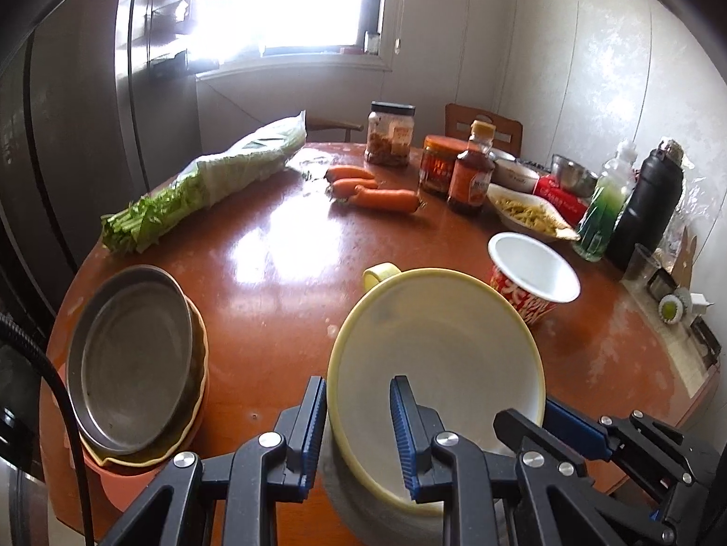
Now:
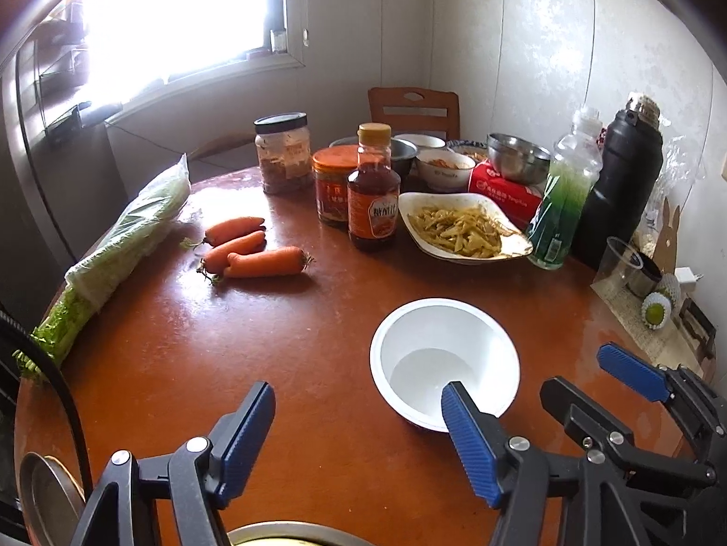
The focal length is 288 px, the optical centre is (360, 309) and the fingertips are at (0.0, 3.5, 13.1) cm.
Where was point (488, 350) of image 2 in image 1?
[556, 274]
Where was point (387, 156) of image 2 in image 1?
[487, 147]
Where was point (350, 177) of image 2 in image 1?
[459, 155]
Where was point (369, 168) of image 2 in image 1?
[474, 152]
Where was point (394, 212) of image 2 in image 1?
[486, 189]
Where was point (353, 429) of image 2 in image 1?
[464, 309]
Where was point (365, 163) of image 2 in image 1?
[470, 148]
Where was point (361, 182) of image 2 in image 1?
[468, 159]
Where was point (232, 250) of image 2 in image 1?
[359, 184]
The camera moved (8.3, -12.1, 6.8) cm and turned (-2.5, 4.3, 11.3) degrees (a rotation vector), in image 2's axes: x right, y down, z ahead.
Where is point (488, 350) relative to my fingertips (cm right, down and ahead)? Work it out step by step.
In image 1: (556, 274)
Lens distortion: too large to triangulate
Estimated depth ≈ 21.0 cm
Right of the camera ≈ 10.1 cm
Down from the camera ≈ 3.2 cm
From the fingertips = (right, down, depth) − fingertips = (10.1, 3.2, 21.0) − (0.0, 3.5, 13.1) = (10.1, -0.3, 7.9) cm
Is that point where the fingertips would close? no
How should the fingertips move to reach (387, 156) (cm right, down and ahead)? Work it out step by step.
In image 1: (487, 147)
Lens distortion: too large to triangulate
Estimated depth ≈ 28.1 cm
Right of the camera ≈ 2.9 cm
Down from the camera ≈ -16.7 cm
From the fingertips = (right, down, depth) − fingertips = (2.9, -16.7, 28.1) − (0.0, 3.5, 13.1) = (2.9, -20.2, 15.0) cm
Is that point where the fingertips would close? no
